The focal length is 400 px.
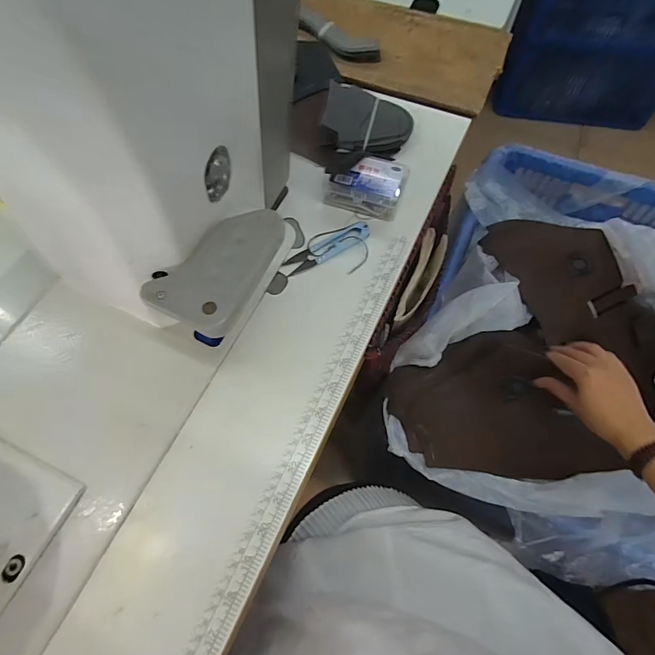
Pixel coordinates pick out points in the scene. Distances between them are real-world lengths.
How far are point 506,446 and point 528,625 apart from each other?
0.222m

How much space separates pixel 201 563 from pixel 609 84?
5.897 ft

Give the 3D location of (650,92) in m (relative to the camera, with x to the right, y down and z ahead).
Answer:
(1.115, -0.813, 1.381)

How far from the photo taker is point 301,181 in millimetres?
463

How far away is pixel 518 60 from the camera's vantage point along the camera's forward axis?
1.255m

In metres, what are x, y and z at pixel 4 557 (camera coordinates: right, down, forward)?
(-0.235, 0.167, 0.291)

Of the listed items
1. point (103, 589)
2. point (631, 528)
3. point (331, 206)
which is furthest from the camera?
point (631, 528)

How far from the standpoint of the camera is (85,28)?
65.9 cm

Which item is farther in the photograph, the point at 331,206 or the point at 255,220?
the point at 331,206

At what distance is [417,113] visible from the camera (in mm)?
499

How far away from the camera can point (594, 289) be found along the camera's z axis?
573 mm

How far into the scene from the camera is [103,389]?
1.166 ft

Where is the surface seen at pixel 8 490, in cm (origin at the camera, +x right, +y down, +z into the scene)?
(-24.4, 12.5, 30.5)

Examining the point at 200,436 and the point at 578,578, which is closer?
the point at 200,436

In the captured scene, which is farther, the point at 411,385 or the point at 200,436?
the point at 411,385

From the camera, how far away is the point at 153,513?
32.0 centimetres

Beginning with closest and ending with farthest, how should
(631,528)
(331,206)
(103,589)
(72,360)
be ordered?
(103,589) → (72,360) → (331,206) → (631,528)

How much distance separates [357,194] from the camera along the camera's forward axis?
1.394ft

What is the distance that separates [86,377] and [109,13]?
2.184 feet

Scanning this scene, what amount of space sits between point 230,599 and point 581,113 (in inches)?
70.57

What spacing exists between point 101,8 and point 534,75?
48.77 inches

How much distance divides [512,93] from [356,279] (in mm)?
1307

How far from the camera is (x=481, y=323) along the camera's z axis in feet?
1.642
